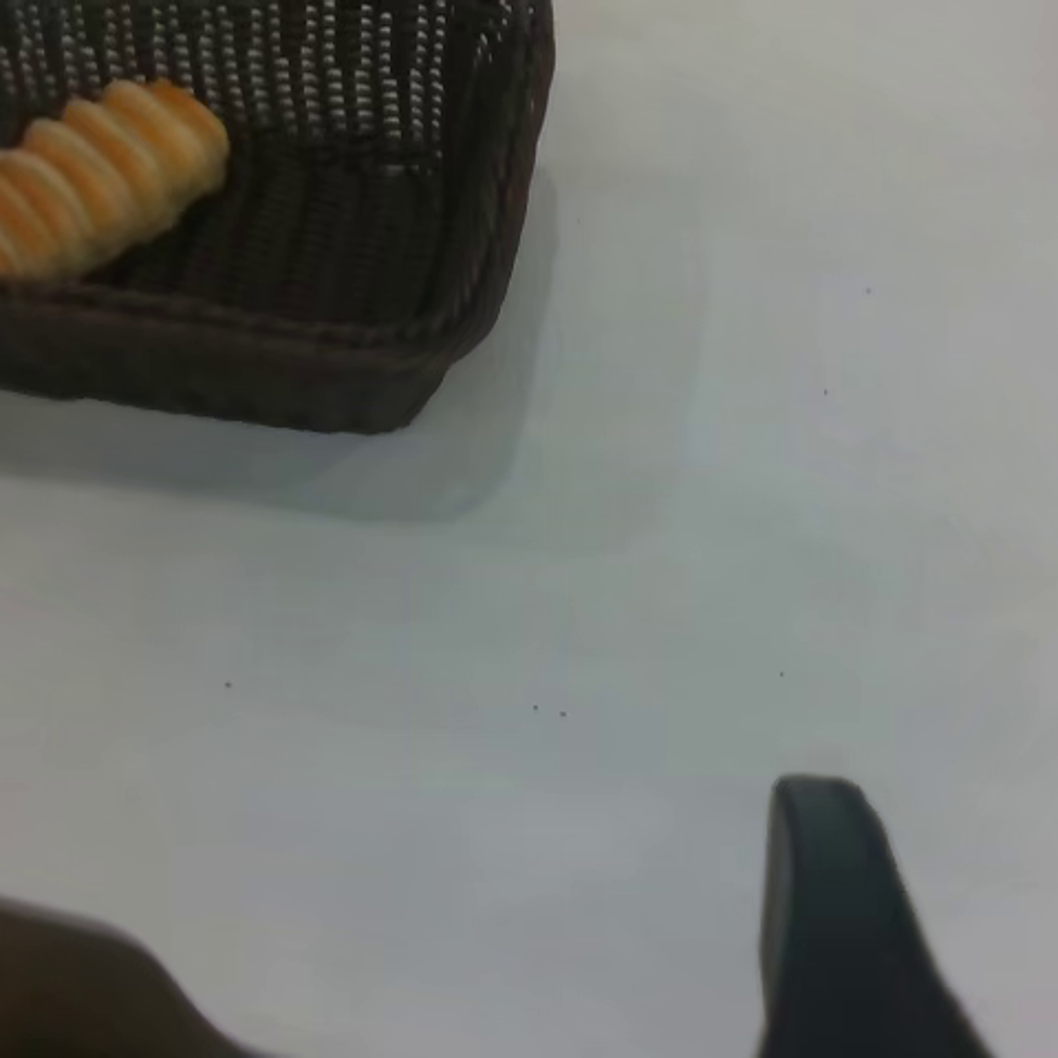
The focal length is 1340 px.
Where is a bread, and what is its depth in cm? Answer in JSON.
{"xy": [51, 177], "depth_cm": 51.2}
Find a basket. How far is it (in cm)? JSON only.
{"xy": [371, 333], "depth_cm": 42.7}
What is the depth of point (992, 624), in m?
0.479
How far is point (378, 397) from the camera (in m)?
0.466
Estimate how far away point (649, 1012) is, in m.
0.411
